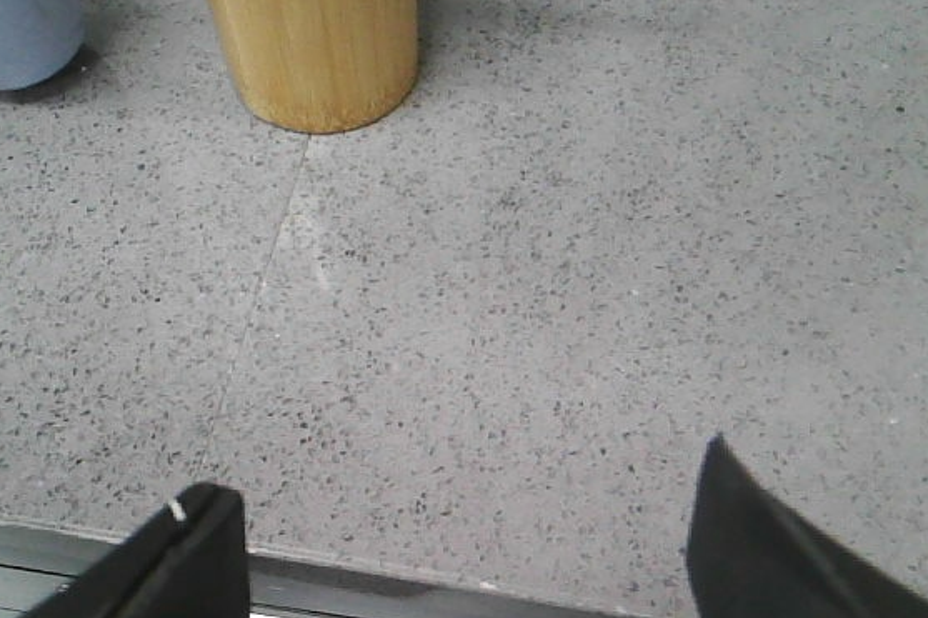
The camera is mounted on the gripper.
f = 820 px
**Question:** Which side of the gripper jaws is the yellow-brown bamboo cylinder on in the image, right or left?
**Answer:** left

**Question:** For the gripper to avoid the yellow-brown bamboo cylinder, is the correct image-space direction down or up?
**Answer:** down

